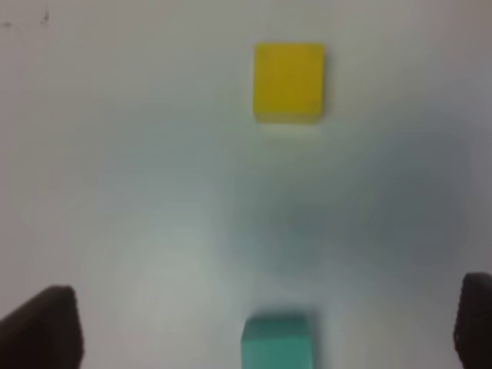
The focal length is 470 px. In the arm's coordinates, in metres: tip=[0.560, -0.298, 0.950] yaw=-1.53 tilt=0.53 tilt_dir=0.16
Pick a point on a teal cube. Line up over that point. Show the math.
Teal cube: pixel (277, 343)
Spot straight below the gripper: (261, 268)
Gap right in the picture ≈ 0.008 m
Gap up in the picture ≈ -0.040 m
Picture right, in the arm's axes = (cos(yaw), sin(yaw)) = (cos(-1.53), sin(-1.53)) = (0.041, -0.999)
Picture up, in the arm's axes = (-sin(yaw), cos(yaw)) = (0.999, 0.041)
Move = gap right * picture right + gap up * picture up = 0.008 * (0.041, -0.999) + (-0.040) * (0.999, 0.041) = (-0.040, -0.010) m
New position = tip + move = (0.560, -0.298) + (-0.040, -0.010) = (0.520, -0.308) m
Length of the move = sqrt((-0.040)^2 + (-0.010)^2) = 0.041 m
Lined up already (within 0.02 m)? 0.041 >= 0.02, so no
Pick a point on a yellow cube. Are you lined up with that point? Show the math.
Yellow cube: pixel (289, 82)
Spot straight below the gripper: (261, 268)
Gap right in the picture ≈ 0.016 m
Gap up in the picture ≈ 0.108 m
Picture right, in the arm's axes = (cos(yaw), sin(yaw)) = (cos(-1.53), sin(-1.53)) = (0.041, -0.999)
Picture up, in the arm's axes = (-sin(yaw), cos(yaw)) = (0.999, 0.041)
Move = gap right * picture right + gap up * picture up = 0.016 * (0.041, -0.999) + 0.108 * (0.999, 0.041) = (0.109, -0.012) m
New position = tip + move = (0.560, -0.298) + (0.109, -0.012) = (0.669, -0.310) m
Length of the move = sqrt(0.109^2 + (-0.012)^2) = 0.110 m
Lined up (within 0.02 m)? 0.110 >= 0.02, so no
